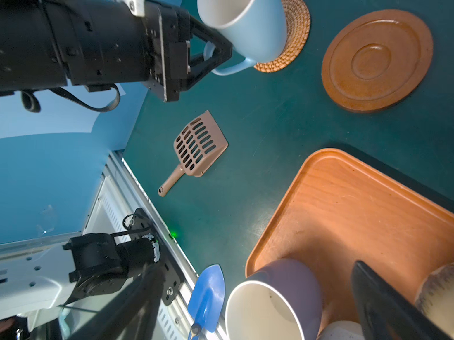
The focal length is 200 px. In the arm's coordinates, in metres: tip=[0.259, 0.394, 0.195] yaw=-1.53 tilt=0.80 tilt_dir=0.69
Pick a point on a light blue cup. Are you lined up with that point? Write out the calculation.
Light blue cup: at (252, 27)
Where the gripper would land if lowered vertically: (326, 223)
Error right in the picture ≈ -0.043 m
Error up in the picture ≈ 0.198 m
Picture right, in the arm's axes = (cos(yaw), sin(yaw)) = (cos(-1.53), sin(-1.53)) = (0.041, -0.999)
Picture up, in the arm's axes = (-sin(yaw), cos(yaw)) = (0.999, 0.041)
Move = error right × picture right + error up × picture up = -0.043 × (0.041, -0.999) + 0.198 × (0.999, 0.041) = (0.196, 0.051) m
Target = tip + move = (0.259, 0.394) + (0.196, 0.051) = (0.455, 0.445) m
Length of the move = √(0.196² + 0.051²) = 0.203 m
Lined up (within 0.02 m)? 0.203 ≥ 0.02, so no
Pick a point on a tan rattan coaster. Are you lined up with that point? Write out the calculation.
Tan rattan coaster: at (295, 33)
Where the gripper would land if lowered vertically: (326, 223)
Error right in the picture ≈ -0.028 m
Error up in the picture ≈ 0.251 m
Picture right, in the arm's axes = (cos(yaw), sin(yaw)) = (cos(-1.53), sin(-1.53)) = (0.041, -0.999)
Picture up, in the arm's axes = (-sin(yaw), cos(yaw)) = (0.999, 0.041)
Move = error right × picture right + error up × picture up = -0.028 × (0.041, -0.999) + 0.251 × (0.999, 0.041) = (0.250, 0.038) m
Target = tip + move = (0.259, 0.394) + (0.250, 0.038) = (0.509, 0.432) m
Length of the move = √(0.250² + 0.038²) = 0.253 m
Lined up (within 0.02 m)? 0.253 ≥ 0.02, so no
